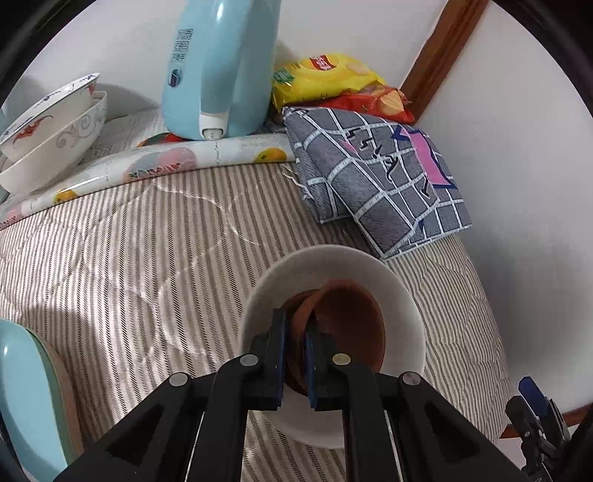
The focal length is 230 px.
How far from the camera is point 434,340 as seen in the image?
20.2 cm

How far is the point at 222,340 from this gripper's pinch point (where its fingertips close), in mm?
61

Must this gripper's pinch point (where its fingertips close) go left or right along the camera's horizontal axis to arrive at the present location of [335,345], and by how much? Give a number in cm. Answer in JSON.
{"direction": "right", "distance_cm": 1.8}

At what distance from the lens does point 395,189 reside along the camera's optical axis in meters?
0.238

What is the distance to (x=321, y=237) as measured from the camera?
22.0 cm

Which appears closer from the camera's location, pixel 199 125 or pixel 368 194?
pixel 368 194

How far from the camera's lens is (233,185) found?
0.223 metres

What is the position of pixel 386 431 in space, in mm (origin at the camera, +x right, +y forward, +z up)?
(25, 44, -46)

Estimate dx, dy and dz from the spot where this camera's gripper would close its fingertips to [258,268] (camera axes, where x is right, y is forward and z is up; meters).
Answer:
(-0.028, 0.057, 0.026)

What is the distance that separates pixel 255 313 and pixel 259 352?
0.034 m

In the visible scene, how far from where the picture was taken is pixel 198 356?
14.2 cm

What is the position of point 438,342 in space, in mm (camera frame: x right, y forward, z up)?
(161, 203, -93)

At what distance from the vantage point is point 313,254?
0.137 meters

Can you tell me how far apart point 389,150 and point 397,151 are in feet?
0.048

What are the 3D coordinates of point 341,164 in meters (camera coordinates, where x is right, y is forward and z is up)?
(0.043, 0.189, 0.083)

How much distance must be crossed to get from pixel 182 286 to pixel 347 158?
178 millimetres

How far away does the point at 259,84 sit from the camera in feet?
0.674

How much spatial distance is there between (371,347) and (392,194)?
17.1 centimetres

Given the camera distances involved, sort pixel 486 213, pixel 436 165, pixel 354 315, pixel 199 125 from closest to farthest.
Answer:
pixel 354 315, pixel 199 125, pixel 436 165, pixel 486 213

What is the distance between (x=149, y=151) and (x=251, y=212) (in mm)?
131

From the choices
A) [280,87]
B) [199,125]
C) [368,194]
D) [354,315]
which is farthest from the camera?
[280,87]

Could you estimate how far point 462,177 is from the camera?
366 mm

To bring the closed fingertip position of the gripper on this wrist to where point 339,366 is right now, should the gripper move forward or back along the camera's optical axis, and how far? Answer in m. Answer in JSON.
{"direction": "back", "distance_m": 0.057}

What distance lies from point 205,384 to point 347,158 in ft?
0.649

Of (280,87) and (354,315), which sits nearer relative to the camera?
(354,315)

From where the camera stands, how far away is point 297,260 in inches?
5.23

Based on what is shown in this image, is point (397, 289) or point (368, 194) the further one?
point (368, 194)
